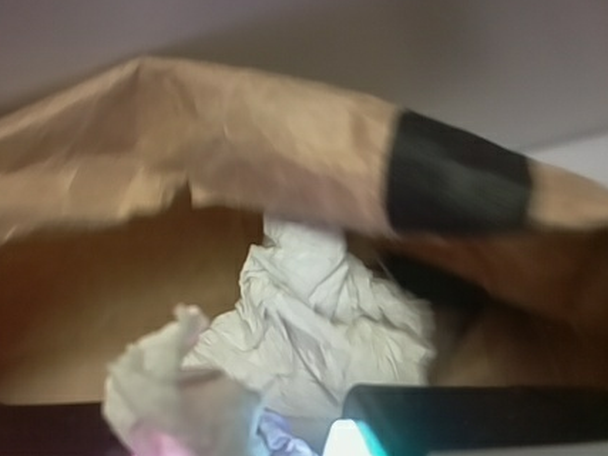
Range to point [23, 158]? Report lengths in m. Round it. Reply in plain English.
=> Seen from the camera, point [23, 158] lies at a depth of 0.10 m.
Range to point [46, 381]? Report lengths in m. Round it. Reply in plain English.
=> Seen from the camera, point [46, 381] lies at a depth of 0.14 m.
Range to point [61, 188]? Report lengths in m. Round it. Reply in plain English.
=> Seen from the camera, point [61, 188] lies at a depth of 0.10 m.
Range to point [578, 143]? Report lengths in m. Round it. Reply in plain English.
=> Seen from the camera, point [578, 143] lies at a depth of 0.18 m.
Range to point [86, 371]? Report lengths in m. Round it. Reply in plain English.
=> Seen from the camera, point [86, 371] lies at a depth of 0.15 m.
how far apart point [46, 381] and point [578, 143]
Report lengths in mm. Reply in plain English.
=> Between point [46, 381] and point [578, 143], the distance is 209 mm.
